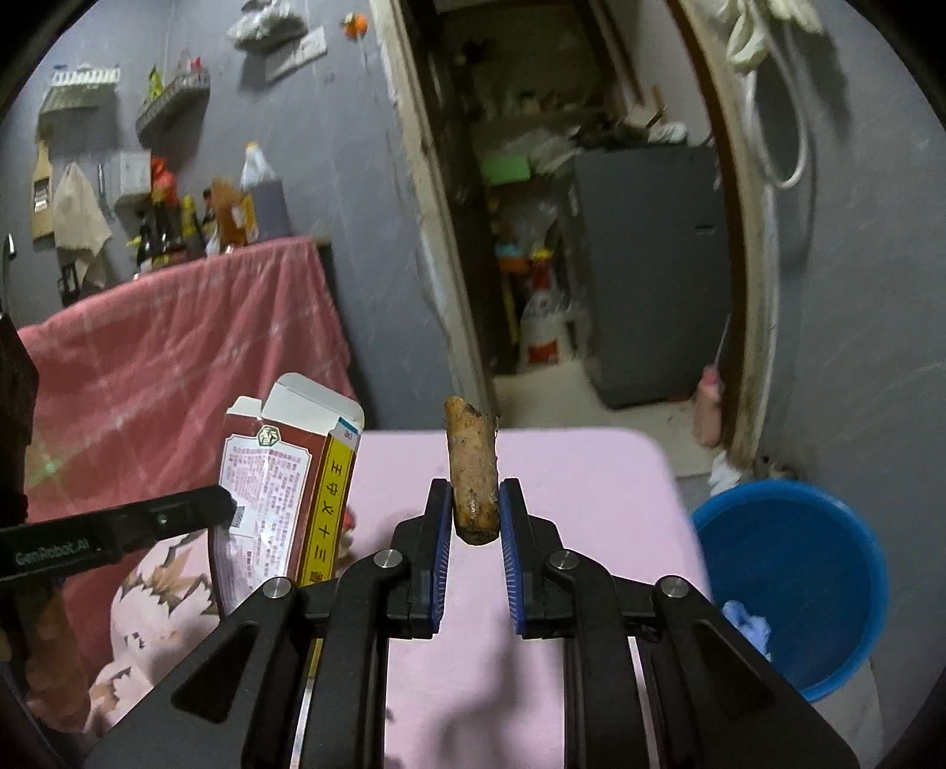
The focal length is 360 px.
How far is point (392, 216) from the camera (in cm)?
66.5
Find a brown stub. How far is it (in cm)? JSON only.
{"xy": [470, 472], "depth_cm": 12.1}
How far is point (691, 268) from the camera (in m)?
0.93
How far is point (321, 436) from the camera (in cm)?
17.3
